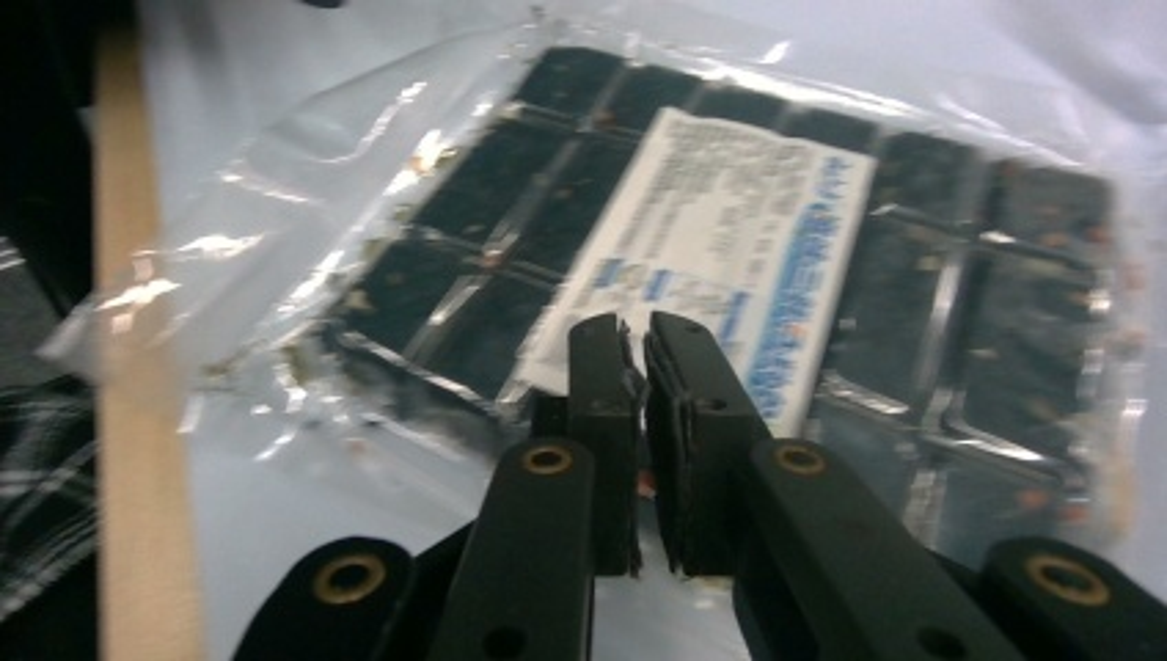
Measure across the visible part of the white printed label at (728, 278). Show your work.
Real size ≈ 6.1 cm
Edges: (590, 238), (833, 309)
Size in pixels = √((833 − 590)² + (309 − 238)²) = 253 px
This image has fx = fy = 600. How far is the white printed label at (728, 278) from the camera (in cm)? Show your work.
Depth = focal length × real size / size in pixels = 600 × 6.1 / 253 = 14.5 cm
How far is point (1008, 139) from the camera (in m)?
0.185
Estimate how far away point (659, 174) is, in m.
0.161
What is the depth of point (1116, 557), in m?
0.126
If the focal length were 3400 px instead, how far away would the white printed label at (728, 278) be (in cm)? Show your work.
Depth = focal length × real size / size in pixels = 3400 × 6.1 / 253 = 82.0 cm
